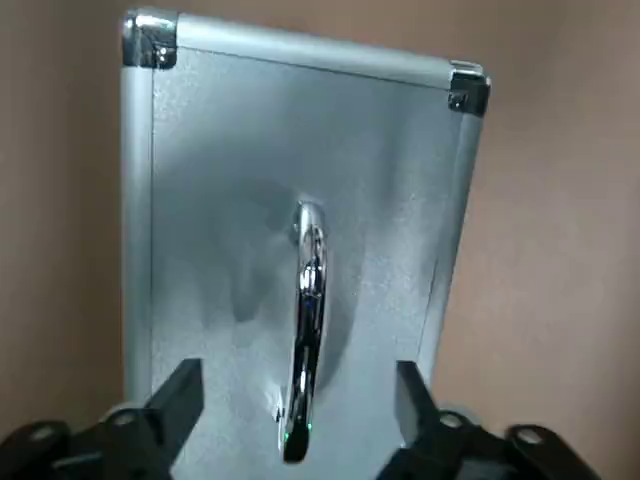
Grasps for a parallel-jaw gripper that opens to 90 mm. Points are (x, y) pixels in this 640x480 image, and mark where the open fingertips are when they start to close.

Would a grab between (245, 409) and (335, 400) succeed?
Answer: Yes

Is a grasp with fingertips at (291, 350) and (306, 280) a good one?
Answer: No

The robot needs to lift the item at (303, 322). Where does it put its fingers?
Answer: [[260, 314], [336, 318]]

